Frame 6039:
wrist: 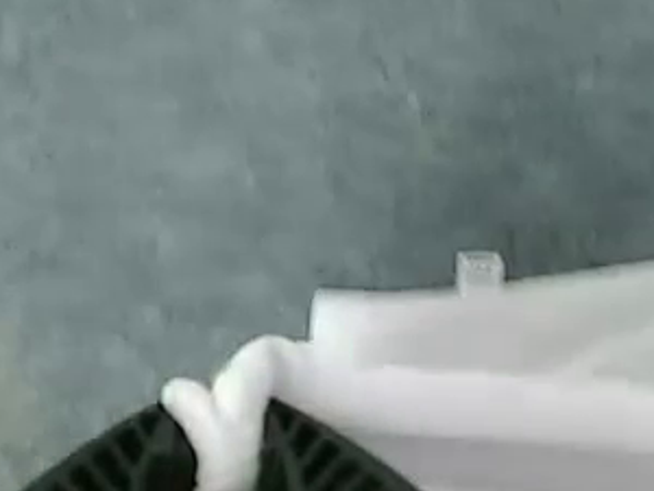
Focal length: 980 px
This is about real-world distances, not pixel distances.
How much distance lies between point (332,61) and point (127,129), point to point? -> 7.7 centimetres.
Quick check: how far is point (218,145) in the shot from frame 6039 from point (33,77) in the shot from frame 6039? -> 7.4 centimetres.
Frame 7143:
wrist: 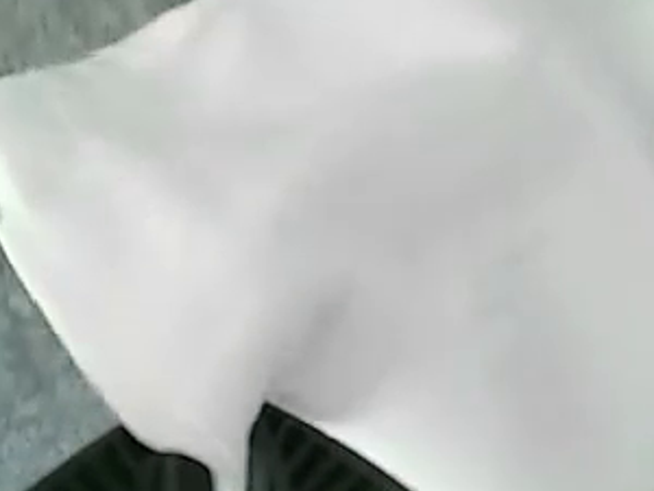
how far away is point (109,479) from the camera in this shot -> 11.1 centimetres.
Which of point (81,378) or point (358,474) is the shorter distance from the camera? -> Point (358,474).
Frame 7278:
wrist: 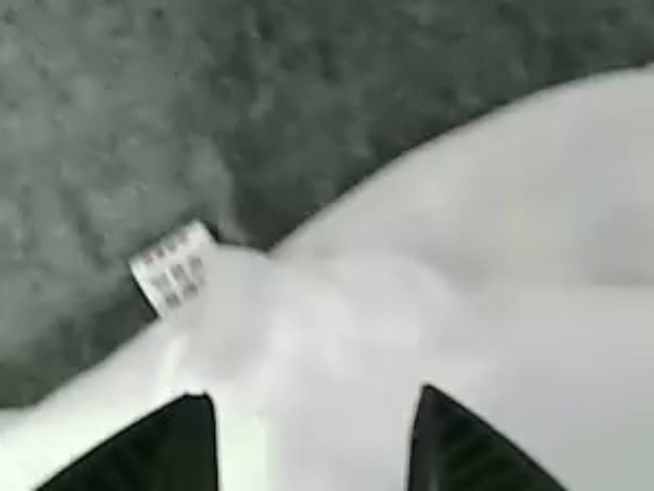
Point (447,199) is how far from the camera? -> 15.6 centimetres.
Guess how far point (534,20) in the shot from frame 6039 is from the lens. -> 35.9 centimetres.
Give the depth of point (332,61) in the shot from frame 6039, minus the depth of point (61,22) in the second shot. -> 16.0 centimetres.
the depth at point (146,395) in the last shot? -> 16.4 centimetres.
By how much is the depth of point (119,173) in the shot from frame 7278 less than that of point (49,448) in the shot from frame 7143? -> 7.2 centimetres.
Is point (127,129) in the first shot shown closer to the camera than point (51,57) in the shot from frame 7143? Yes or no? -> No.
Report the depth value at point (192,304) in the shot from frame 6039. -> 32.8 centimetres.
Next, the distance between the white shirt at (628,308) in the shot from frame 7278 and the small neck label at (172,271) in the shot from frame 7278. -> 7.5 centimetres.
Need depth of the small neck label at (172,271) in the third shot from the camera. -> 15.7 centimetres.
